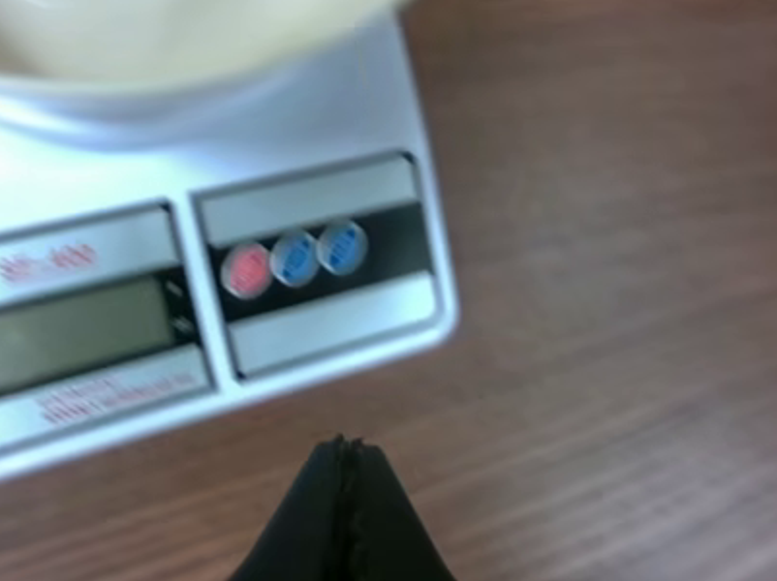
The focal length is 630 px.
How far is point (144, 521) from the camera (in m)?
0.18
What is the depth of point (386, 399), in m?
0.21
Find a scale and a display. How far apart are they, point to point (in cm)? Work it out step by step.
Scale: pixel (132, 287), depth ≈ 16.9 cm
Display: pixel (64, 336), depth ≈ 16.4 cm
Difference in the image plane ≈ 2.1 cm
Depth difference = 16.9 - 16.4 = 0.5 cm
Straight-line distance = √(difference in the image plane² + depth difference²) = √(2.1² + 0.5²) = 2.2 cm
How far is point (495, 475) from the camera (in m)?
0.22
